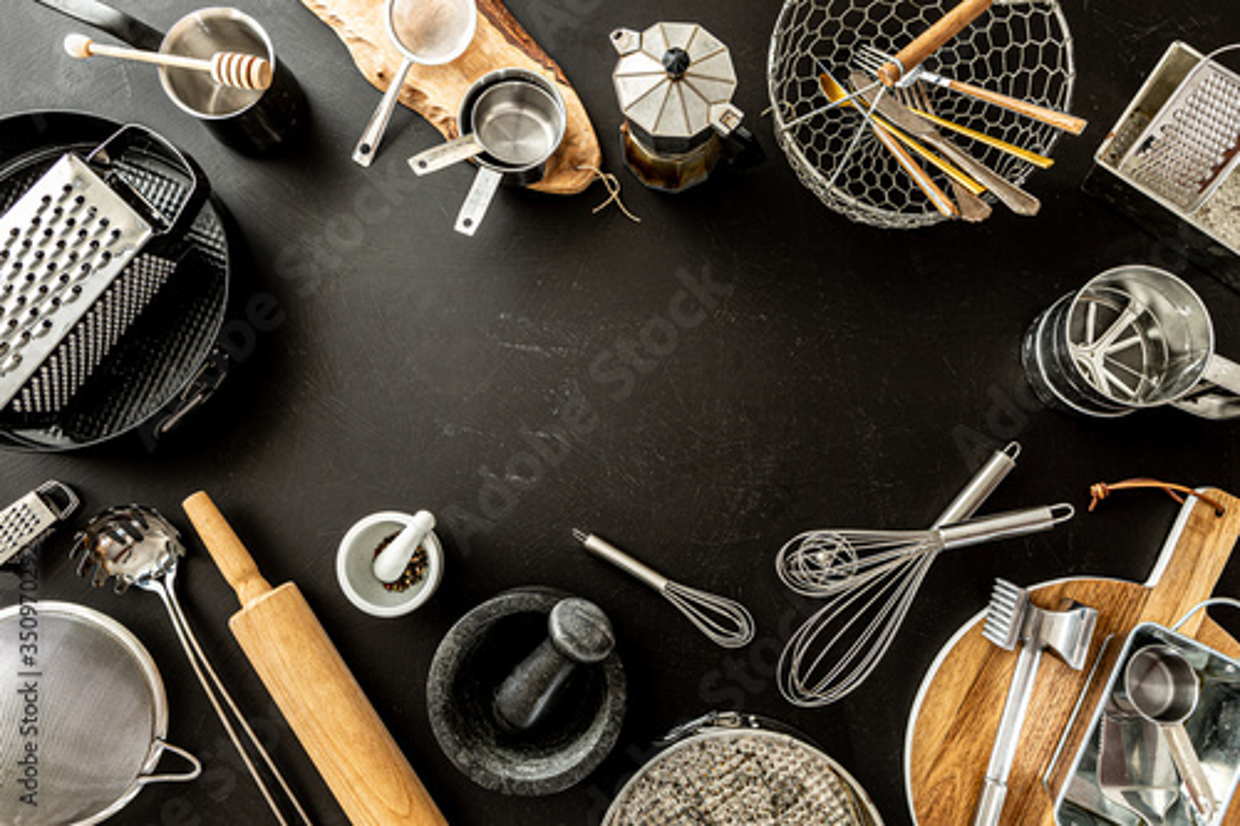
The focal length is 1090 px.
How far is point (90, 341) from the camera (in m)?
0.785
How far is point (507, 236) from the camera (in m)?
0.878
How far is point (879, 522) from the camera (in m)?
0.856
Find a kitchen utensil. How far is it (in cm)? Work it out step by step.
Position in the image: (316, 688)
Endpoints: (189, 499), (415, 824)
Size in pixels = √((415 − 189)² + (824 − 499)²) = 396 px
Real size ≈ 29.1 cm
Distance from the camera = focal length × real size ÷ size in pixels = 1090 × 29.1 ÷ 396 = 80.1 cm
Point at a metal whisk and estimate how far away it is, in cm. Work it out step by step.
Position in the image: (869, 591)
Endpoints: (779, 673), (1018, 452)
Size in pixels = √((1018 − 779)² + (673 − 452)²) = 326 px
Real size ≈ 25.3 cm
Distance from the camera = focal length × real size ÷ size in pixels = 1090 × 25.3 ÷ 326 = 84.6 cm
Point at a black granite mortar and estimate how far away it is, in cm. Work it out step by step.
Position in the image: (487, 673)
Endpoints: (457, 623), (584, 777)
Size in pixels = √((584 − 457)² + (777 − 623)²) = 200 px
Real size ≈ 14.5 cm
Distance from the camera = focal length × real size ÷ size in pixels = 1090 × 14.5 ÷ 200 = 79.0 cm
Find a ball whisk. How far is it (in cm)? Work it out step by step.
Position in the image: (685, 599)
Endpoints: (574, 532), (752, 638)
Size in pixels = √((752 − 574)² + (638 − 532)²) = 207 px
Real size ≈ 16.2 cm
Distance from the camera = focal length × real size ÷ size in pixels = 1090 × 16.2 ÷ 207 = 85.3 cm
